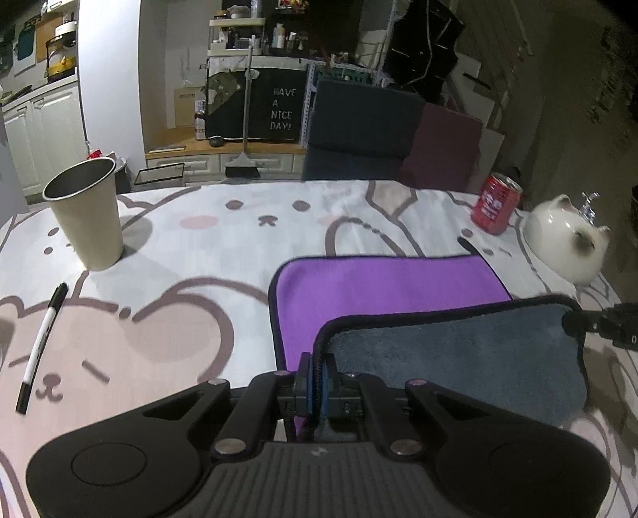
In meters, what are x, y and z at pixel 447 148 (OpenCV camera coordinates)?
(0.843, -0.925, 1.640)

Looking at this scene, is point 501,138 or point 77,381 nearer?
point 77,381

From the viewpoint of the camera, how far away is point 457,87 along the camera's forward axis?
1481 millimetres

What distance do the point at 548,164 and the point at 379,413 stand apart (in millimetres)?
3112

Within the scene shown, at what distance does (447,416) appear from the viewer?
0.07 m

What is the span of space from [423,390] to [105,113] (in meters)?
2.09

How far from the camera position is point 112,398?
179 millimetres

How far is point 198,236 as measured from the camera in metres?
0.32

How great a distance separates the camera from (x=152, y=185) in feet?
4.83

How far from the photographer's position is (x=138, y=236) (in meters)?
0.30

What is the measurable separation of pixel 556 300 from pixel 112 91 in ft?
6.88

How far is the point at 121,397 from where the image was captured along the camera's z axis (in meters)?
0.18

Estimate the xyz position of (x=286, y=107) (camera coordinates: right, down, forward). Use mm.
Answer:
(-195, -1136, 1579)

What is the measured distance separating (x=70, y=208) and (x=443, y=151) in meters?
1.97

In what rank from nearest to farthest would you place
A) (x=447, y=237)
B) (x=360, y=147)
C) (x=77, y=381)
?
(x=77, y=381) → (x=447, y=237) → (x=360, y=147)

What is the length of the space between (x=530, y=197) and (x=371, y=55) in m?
2.05

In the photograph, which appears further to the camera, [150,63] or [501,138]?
[501,138]

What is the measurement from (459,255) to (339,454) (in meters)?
0.36

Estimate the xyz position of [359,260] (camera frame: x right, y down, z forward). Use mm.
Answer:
(44, -33, 317)

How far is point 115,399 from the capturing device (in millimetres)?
180

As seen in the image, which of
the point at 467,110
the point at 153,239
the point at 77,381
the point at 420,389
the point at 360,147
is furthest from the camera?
the point at 467,110

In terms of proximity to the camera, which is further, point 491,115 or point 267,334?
point 491,115

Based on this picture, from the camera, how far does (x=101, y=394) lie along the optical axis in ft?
0.58
